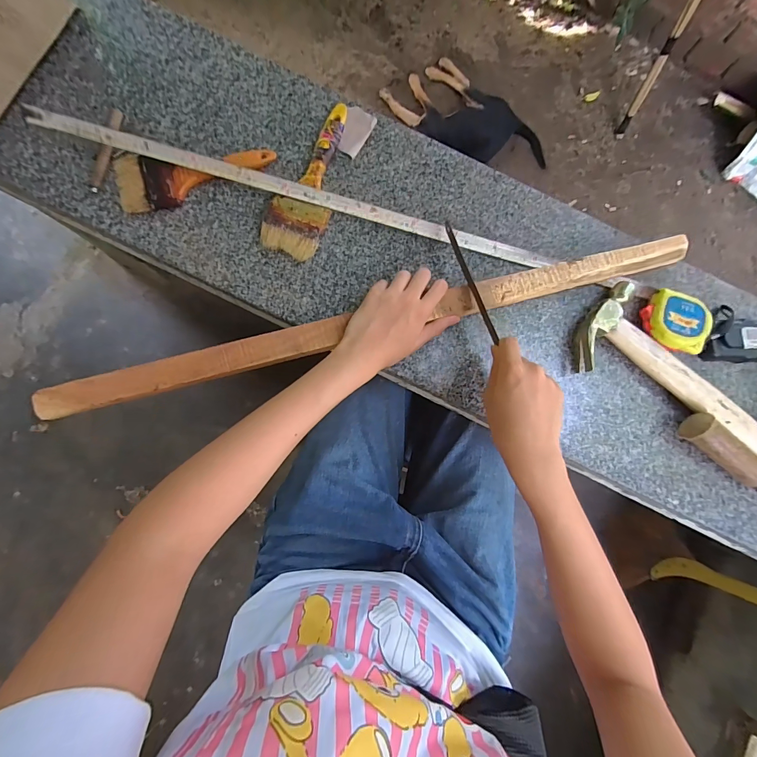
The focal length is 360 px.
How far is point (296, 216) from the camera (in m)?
0.439
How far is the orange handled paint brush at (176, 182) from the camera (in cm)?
44.2
